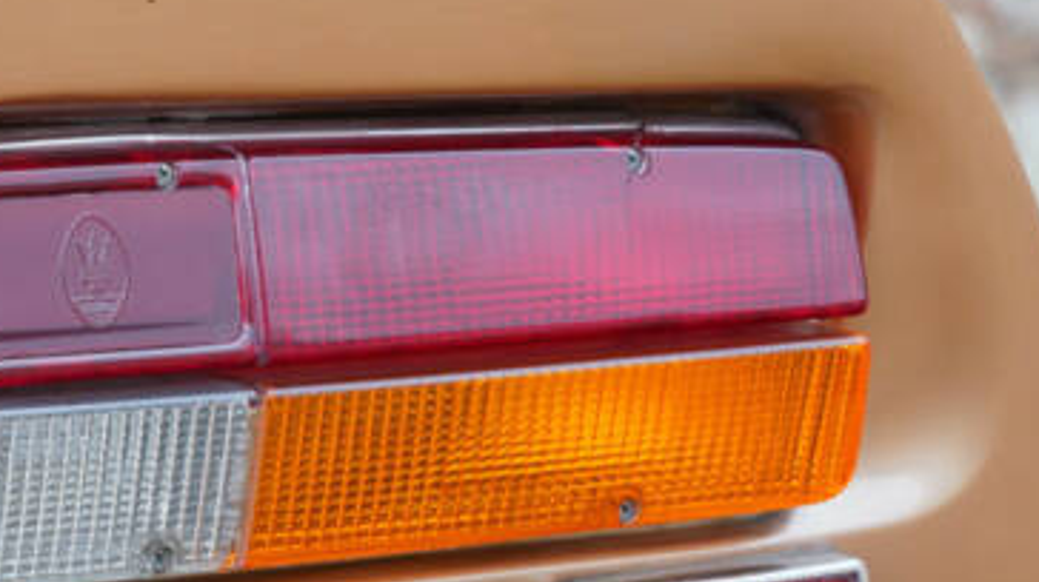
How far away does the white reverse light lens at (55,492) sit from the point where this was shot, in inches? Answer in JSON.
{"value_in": 59}
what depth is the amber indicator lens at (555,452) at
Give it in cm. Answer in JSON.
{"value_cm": 158}
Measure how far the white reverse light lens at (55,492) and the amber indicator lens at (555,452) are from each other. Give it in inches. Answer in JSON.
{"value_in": 8}
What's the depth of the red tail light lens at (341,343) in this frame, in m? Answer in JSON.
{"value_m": 1.52}
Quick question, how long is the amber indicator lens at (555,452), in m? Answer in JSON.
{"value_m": 0.22}
